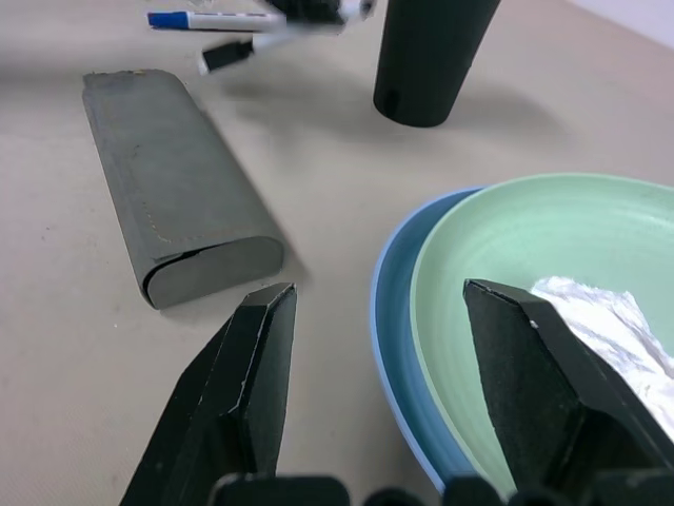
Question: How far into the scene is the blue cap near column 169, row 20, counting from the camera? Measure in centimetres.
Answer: 22.4 centimetres

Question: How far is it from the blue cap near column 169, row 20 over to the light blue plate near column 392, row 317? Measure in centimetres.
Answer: 20.0 centimetres

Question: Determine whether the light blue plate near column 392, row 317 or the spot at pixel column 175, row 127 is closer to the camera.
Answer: The light blue plate near column 392, row 317

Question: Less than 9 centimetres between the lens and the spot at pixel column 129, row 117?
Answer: Nope

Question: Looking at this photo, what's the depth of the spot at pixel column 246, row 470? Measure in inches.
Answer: 2.6 inches

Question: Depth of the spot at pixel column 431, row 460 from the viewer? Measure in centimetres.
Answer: 11.8 centimetres

